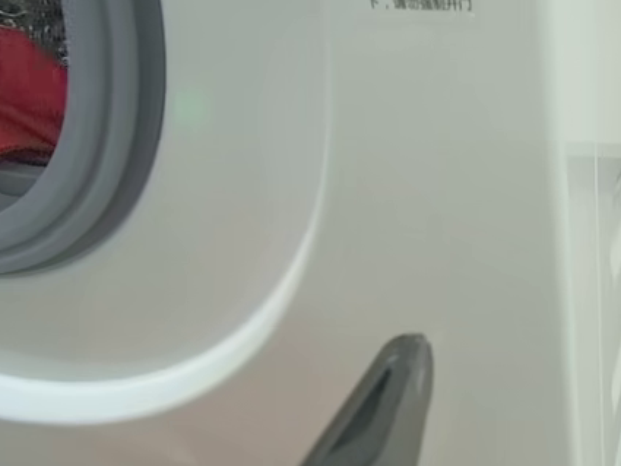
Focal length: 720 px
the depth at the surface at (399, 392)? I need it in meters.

Roughly 0.090 m.

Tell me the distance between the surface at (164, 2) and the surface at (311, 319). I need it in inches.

Just about 4.4 in.

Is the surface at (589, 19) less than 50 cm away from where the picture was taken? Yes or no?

Yes

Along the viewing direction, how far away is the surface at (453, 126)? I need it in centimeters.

It's about 19.9 cm away.

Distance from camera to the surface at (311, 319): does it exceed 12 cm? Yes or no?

Yes

